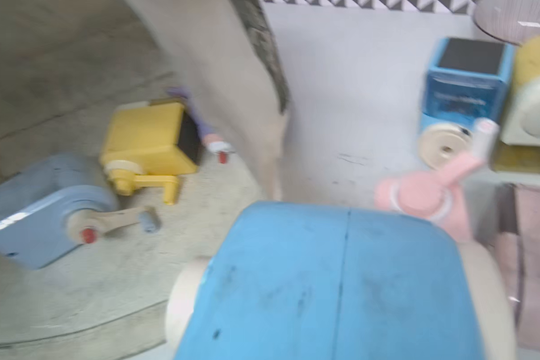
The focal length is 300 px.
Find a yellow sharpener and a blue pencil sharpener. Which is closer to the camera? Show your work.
Yellow sharpener: pixel (151, 150), depth ≈ 26.4 cm
Blue pencil sharpener: pixel (469, 70), depth ≈ 21.1 cm
Comparison: 21.1 < 26.4
Closer: blue pencil sharpener
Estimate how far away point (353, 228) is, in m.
0.077
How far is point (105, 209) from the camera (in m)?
0.258
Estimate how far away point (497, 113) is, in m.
0.220
